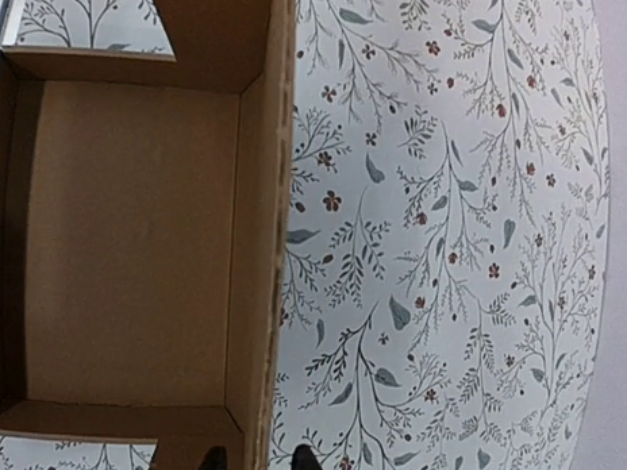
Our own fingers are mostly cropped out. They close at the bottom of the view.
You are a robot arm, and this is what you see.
Fingertips to the box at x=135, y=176, what's the distance?
A: 10.8 cm B: 27.4 cm C: 17.2 cm
B
